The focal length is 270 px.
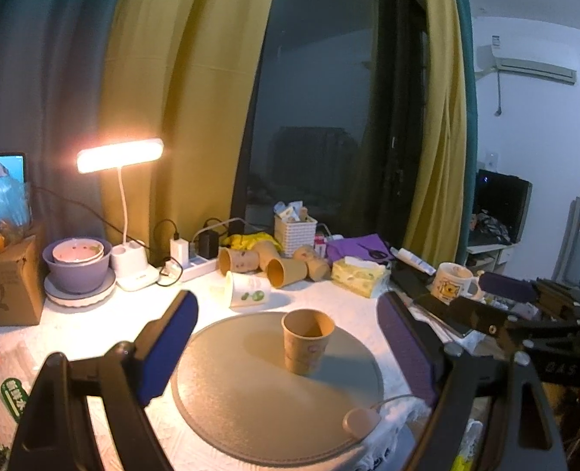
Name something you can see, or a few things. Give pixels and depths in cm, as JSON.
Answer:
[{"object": "white printed cup", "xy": [246, 289], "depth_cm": 50.3}, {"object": "round grey mat", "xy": [244, 404], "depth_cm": 29.3}, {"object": "lit desk lamp", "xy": [120, 156], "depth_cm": 35.7}, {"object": "brown paper cup", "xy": [308, 341], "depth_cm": 32.6}]

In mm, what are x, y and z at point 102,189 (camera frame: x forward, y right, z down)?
(462, -407, -96)

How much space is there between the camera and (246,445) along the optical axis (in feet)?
0.756

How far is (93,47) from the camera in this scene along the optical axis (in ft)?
0.994

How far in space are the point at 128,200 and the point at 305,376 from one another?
0.497 m

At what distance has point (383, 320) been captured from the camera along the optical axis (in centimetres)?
11.0

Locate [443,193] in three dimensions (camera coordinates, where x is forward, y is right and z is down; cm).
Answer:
(112.9, 75.5, -20.1)

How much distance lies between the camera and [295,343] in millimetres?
333

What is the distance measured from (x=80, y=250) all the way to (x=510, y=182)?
2.283m

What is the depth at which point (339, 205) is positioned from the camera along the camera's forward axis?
1233mm

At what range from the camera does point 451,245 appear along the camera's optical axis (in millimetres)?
1156

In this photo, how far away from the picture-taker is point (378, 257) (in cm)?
76.3

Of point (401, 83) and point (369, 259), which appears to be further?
point (401, 83)

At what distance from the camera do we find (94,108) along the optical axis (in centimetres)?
37.3

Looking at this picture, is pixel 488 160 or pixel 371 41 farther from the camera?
pixel 488 160

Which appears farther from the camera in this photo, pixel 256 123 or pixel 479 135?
pixel 479 135

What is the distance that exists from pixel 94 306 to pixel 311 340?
42.3 cm

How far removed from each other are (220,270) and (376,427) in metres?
0.519
